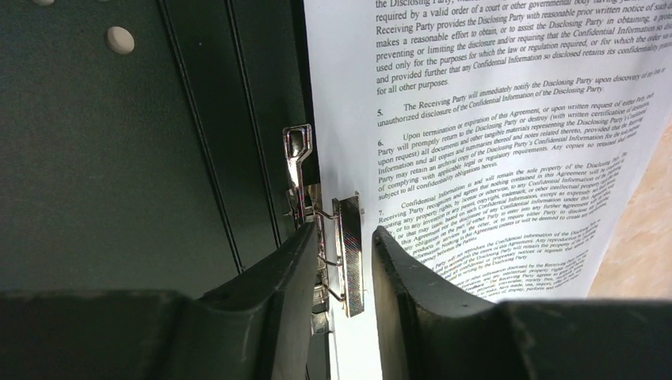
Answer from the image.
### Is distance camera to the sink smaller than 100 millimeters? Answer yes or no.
I'd need a view that shows the sink, and this one doesn't.

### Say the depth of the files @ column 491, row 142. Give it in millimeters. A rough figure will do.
168 millimeters

